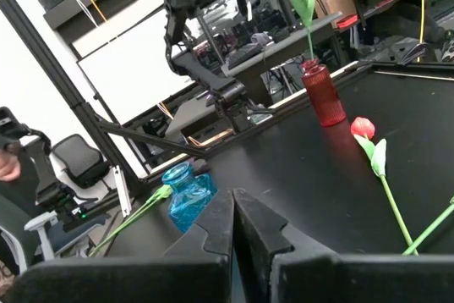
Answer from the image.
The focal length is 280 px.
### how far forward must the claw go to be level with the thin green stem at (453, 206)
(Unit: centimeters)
12.7 centimeters

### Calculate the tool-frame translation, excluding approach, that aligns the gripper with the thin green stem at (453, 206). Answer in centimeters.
right 21.9 centimeters and down 8.2 centimeters

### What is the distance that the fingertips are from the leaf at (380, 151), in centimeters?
35.9 centimeters

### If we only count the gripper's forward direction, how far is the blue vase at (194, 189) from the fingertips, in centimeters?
24.5 centimeters

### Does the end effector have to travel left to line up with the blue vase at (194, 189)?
yes

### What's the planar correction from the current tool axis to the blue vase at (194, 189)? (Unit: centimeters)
left 3.3 centimeters and down 12.5 centimeters

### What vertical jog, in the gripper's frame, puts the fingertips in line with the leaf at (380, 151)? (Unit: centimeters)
down 7.8 centimeters

